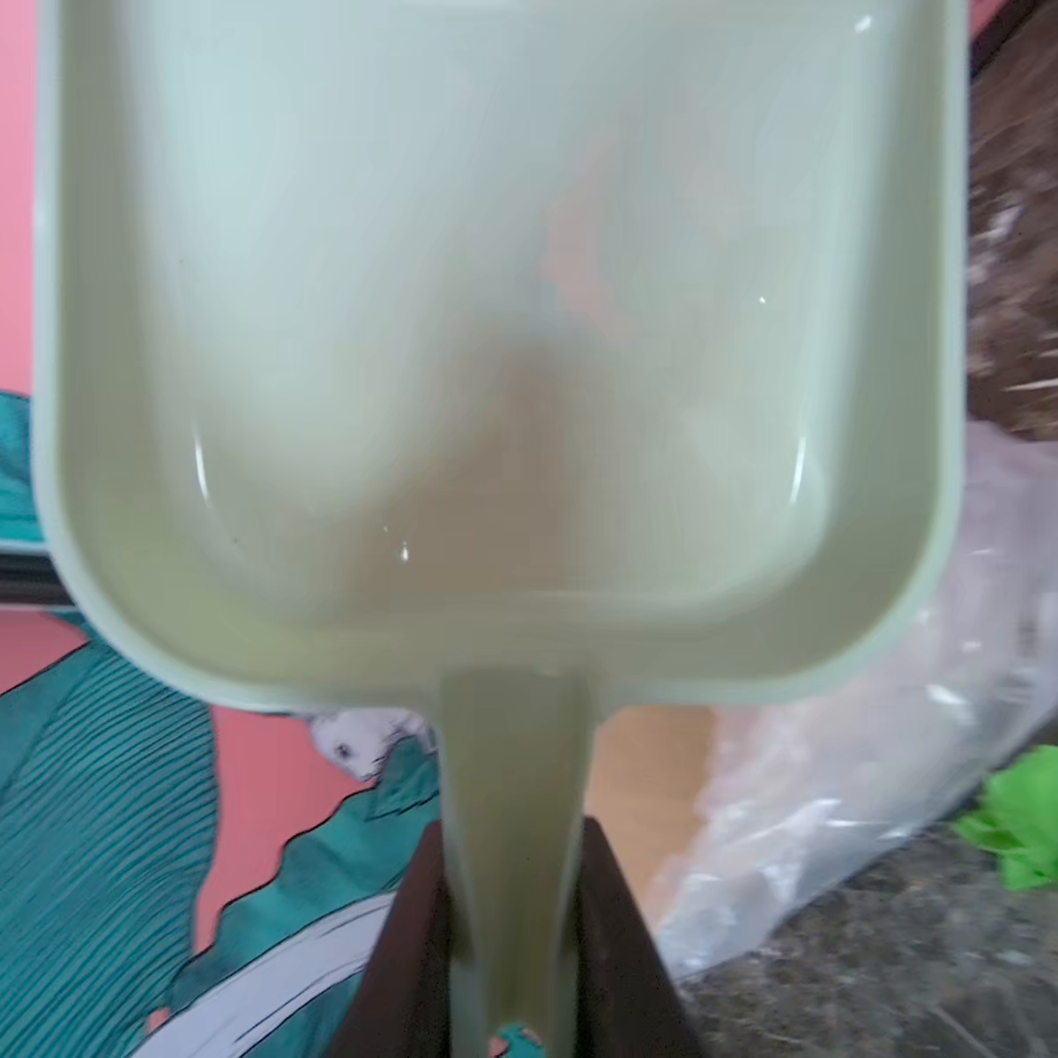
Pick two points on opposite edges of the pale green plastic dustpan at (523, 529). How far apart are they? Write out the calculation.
Actual size: about 11.5 cm
Edges: (44, 529), (952, 529)
Size in the image = 952 - 44 = 908 px
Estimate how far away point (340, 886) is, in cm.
48.0
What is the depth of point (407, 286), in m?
0.098
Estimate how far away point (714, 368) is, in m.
0.103
